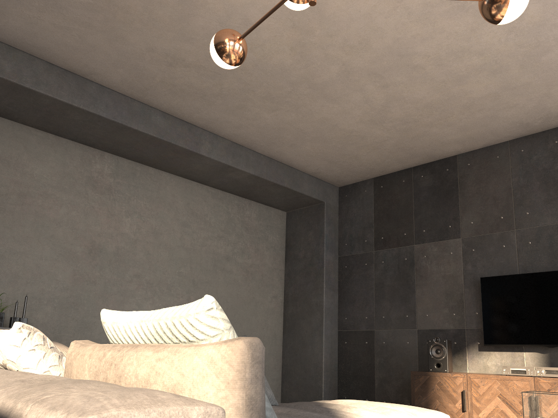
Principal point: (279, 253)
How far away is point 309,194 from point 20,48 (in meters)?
3.64

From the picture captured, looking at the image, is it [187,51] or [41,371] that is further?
[187,51]

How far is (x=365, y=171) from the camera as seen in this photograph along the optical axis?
20.6ft

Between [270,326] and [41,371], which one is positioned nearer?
[41,371]

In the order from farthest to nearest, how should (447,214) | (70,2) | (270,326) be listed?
(270,326), (447,214), (70,2)

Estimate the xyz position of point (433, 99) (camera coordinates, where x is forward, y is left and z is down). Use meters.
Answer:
(4.50, -1.44, -1.44)

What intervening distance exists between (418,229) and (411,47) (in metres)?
2.58

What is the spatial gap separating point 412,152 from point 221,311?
5.09 metres

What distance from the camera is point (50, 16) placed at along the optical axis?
11.6 ft

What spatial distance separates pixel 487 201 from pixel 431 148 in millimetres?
870

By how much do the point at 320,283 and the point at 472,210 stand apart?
2.12 m

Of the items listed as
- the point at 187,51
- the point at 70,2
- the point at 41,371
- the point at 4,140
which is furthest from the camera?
the point at 4,140

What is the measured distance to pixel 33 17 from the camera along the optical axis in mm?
3562

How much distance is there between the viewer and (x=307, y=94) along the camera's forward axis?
4.49 meters

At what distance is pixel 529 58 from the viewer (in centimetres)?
385

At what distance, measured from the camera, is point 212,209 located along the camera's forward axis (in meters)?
6.14

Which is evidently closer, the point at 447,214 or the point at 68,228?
the point at 68,228

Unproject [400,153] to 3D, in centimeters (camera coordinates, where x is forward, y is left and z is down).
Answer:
(569, -143, -118)

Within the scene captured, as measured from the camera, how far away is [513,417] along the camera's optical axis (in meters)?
4.29

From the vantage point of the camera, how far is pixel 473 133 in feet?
16.9

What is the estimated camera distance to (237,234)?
21.0ft

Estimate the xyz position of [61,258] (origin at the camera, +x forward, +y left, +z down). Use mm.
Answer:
(4714, 2127, 51)

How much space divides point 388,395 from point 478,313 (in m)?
1.47
